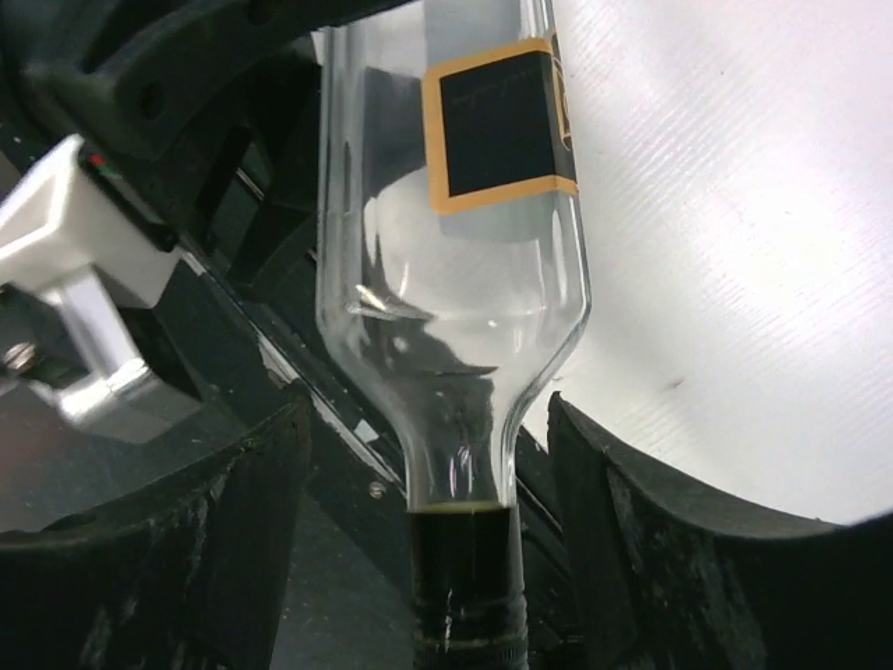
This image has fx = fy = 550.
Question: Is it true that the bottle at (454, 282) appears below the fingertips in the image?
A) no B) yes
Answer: A

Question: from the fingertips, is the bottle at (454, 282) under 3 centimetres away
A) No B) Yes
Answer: A

